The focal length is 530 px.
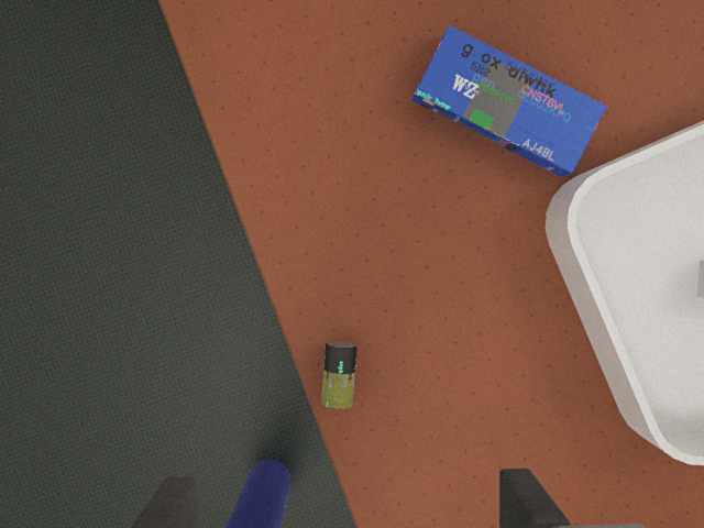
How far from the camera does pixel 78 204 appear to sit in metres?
1.067

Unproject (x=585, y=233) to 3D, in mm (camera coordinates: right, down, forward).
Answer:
(195, -25, 445)

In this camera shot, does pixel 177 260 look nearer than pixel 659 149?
No

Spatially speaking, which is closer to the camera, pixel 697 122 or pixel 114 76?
pixel 697 122

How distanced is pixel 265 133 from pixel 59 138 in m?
0.812

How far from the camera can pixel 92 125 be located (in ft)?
3.479

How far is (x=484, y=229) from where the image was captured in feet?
1.470

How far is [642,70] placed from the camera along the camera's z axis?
0.442 m

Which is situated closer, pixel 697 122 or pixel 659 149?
pixel 659 149

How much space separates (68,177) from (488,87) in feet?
3.066

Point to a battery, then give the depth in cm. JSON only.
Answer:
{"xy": [339, 375], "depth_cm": 42.8}

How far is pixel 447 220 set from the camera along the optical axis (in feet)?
1.469

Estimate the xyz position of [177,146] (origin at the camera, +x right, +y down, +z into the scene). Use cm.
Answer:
(-34.7, -23.3, 106.1)

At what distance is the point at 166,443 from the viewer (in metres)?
1.088

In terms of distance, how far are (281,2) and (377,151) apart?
0.146m

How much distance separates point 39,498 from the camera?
109.5 cm

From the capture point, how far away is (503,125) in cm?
42.0

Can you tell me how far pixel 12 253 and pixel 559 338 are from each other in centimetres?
106.3

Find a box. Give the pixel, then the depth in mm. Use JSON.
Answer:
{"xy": [508, 102], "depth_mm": 419}
